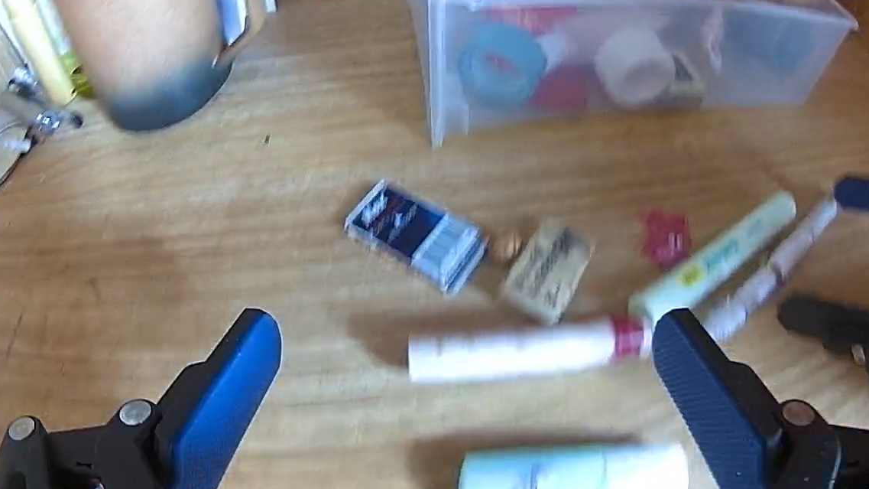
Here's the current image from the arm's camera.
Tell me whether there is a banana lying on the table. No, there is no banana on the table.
Is the eraser at pixel [547, 270]'s width under 0.049 m? Yes
Say which is more distant from the camera: the pale blue tube at pixel [572, 484] or the white pen at pixel [770, 270]. The white pen, I'd say.
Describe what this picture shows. A gripper with blue pads is held over a wooden surface scattered with small stationery-like items, including pen-like sticks and small blocks, with a translucent bin behind them.
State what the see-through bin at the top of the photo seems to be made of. It seems to be made of translucent plastic.
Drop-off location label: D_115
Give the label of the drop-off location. D_115
